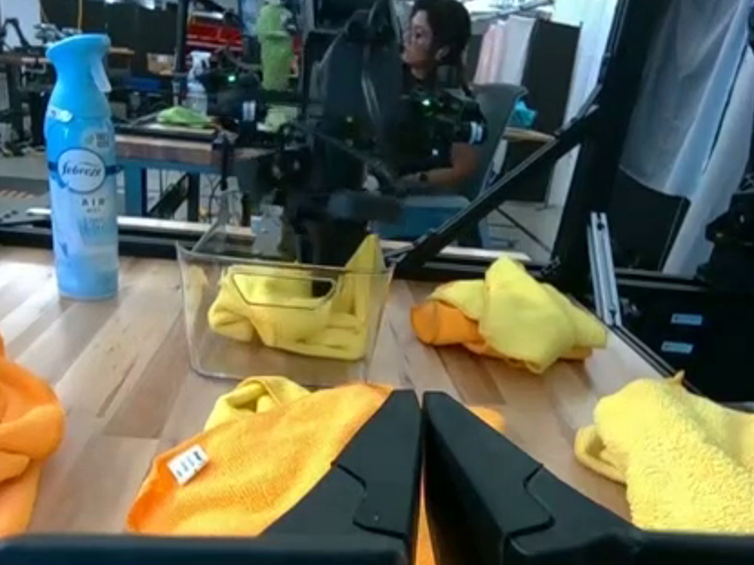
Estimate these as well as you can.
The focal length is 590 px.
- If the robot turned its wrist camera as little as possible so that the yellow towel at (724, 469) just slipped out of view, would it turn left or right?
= left
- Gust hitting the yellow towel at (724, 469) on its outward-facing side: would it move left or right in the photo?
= left
